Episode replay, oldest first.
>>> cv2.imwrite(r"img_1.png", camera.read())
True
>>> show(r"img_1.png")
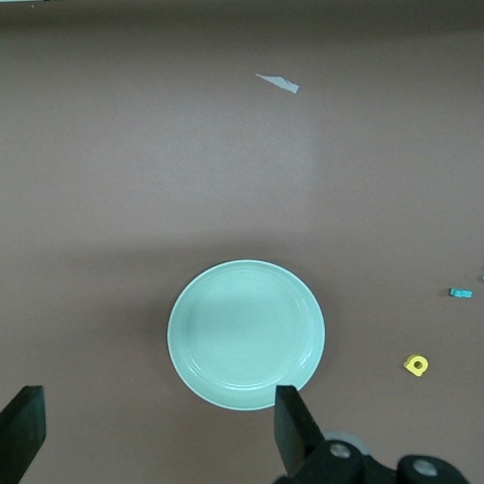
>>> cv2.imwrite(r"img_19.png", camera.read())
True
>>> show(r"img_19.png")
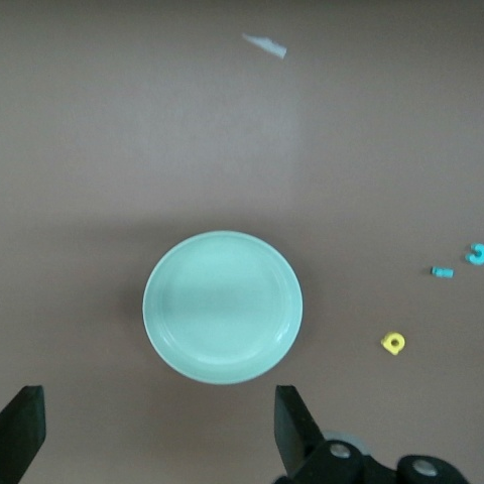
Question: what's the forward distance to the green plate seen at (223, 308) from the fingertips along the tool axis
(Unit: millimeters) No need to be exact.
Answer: ~338 mm

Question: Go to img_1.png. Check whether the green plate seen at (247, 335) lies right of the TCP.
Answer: Yep

